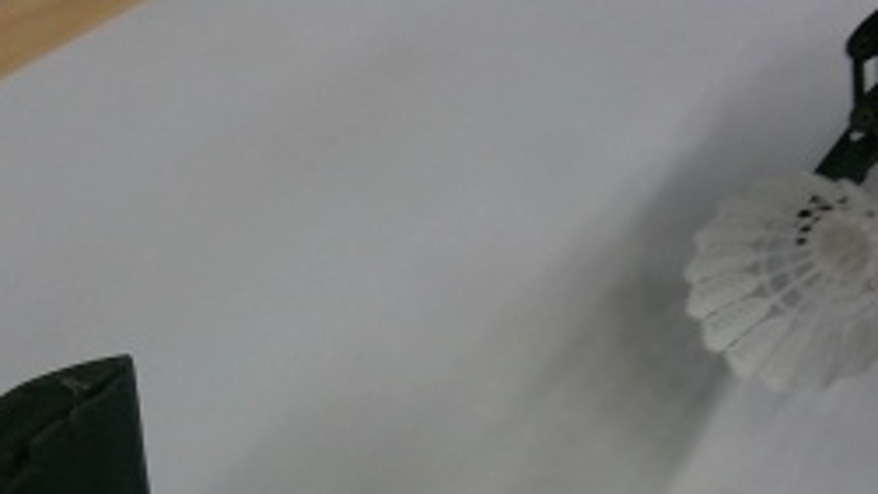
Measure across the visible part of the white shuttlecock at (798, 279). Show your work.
Actual size ~ 6.6 cm
Endpoints: (754, 190), (845, 372)
Apparent size = sqrt((845 - 754)**2 + (372 - 190)**2) = 203 px
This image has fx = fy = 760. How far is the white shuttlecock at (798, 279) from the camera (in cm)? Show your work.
Distance from the camera = focal length * actual size / apparent size = 760 * 6.6 / 203 = 24.7 cm
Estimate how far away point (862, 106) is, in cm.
24.5
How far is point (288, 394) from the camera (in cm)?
29.3
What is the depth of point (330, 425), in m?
0.287
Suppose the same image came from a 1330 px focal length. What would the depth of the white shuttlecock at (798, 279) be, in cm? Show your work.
Distance from the camera = focal length * actual size / apparent size = 1330 * 6.6 / 203 = 43.2 cm
